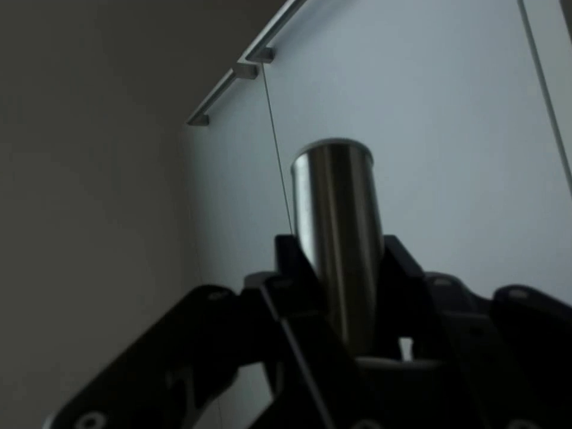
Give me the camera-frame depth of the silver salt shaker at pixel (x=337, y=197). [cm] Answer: 15.0 centimetres
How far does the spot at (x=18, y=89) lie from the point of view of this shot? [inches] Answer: 27.2 inches
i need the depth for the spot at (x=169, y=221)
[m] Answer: 0.786 metres
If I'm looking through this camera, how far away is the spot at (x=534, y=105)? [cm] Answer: 29.2 centimetres
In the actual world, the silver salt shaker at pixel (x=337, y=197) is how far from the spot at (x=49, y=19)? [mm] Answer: 800 millimetres
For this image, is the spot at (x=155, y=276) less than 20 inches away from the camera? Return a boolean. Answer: False
